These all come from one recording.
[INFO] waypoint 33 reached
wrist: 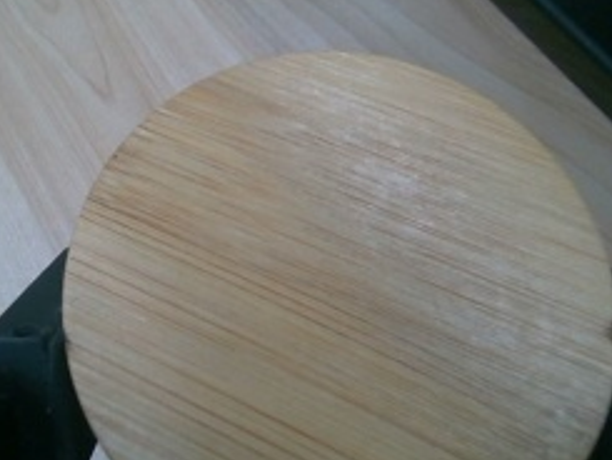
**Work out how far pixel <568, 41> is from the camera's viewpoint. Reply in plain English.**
194 millimetres.

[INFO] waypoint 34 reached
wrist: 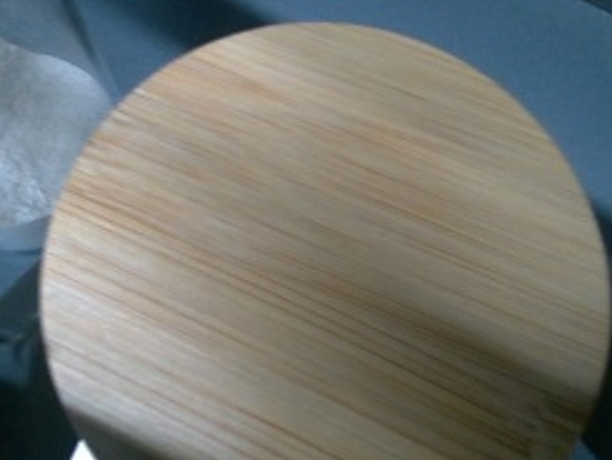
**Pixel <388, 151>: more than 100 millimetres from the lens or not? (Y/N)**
N

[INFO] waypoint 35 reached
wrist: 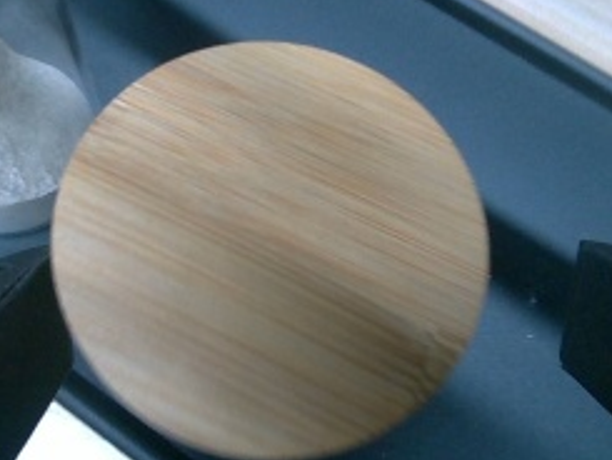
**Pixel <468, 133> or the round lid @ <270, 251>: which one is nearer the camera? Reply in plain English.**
The round lid @ <270, 251> is in front.

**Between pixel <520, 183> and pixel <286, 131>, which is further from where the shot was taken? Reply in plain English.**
Pixel <520, 183> is further.

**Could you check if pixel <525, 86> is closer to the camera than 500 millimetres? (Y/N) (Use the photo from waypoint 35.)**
Y

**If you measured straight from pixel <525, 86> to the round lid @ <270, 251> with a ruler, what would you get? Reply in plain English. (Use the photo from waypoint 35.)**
Just about 166 millimetres.

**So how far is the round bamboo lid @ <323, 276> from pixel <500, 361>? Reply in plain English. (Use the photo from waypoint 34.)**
About 19 millimetres.

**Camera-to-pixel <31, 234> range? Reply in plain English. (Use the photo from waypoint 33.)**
Roughly 170 millimetres from the viewpoint.

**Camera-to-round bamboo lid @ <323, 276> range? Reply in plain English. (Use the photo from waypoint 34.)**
I'd say 56 millimetres.

